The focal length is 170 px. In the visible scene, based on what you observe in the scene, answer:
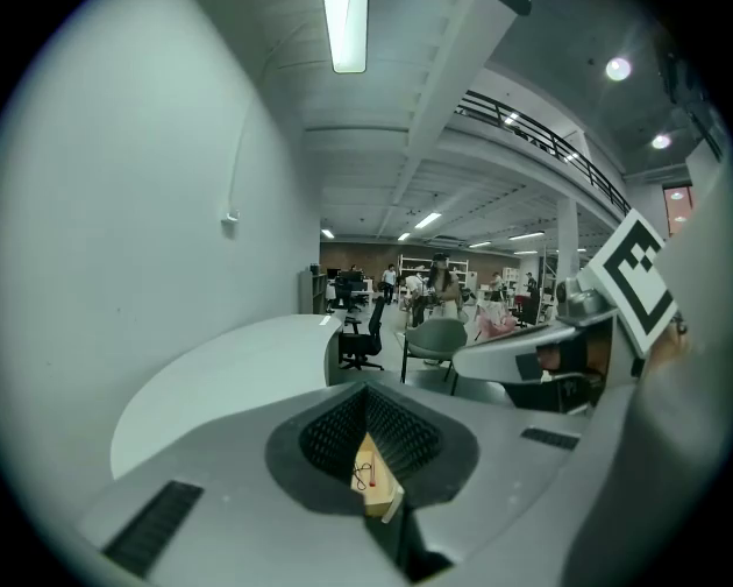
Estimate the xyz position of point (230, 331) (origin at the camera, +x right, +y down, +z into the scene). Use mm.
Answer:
(-701, 194, 766)

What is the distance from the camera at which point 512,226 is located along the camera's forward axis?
4.05m

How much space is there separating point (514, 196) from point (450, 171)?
1376 mm

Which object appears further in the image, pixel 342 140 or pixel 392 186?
pixel 392 186

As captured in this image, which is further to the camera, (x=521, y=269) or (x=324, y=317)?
(x=521, y=269)

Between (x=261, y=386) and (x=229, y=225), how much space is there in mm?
779

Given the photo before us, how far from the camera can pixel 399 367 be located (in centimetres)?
233.7

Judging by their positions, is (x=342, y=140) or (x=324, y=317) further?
(x=342, y=140)

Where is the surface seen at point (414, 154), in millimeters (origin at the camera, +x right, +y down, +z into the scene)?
(532, -1522, 1610)

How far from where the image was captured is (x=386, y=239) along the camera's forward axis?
4.78 meters

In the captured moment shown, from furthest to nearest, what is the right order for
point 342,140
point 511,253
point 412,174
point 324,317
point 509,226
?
point 511,253 → point 509,226 → point 412,174 → point 342,140 → point 324,317

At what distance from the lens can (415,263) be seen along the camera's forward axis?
476.2cm

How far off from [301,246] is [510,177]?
9.418ft

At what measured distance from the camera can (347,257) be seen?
4853mm

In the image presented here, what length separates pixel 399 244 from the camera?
15.539 feet

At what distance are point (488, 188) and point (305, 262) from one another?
127.65 inches

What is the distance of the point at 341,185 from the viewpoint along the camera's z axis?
2849 mm

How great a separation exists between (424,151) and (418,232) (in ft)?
10.24

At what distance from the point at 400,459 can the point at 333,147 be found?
7.279 ft

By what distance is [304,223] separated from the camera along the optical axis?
183.9 cm

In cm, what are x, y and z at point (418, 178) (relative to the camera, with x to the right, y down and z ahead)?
(85.1, -187.9, 254.4)

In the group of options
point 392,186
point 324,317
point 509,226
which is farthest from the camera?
point 509,226

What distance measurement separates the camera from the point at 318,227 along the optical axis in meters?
2.44
